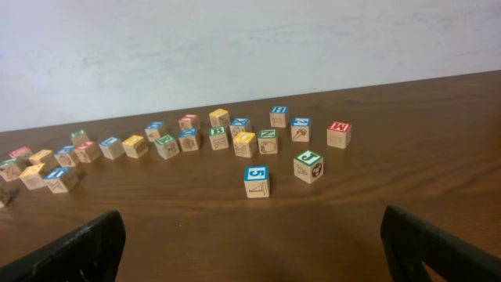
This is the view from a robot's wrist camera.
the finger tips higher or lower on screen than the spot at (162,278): higher
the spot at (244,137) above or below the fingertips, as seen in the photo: above
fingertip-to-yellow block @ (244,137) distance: 321 mm
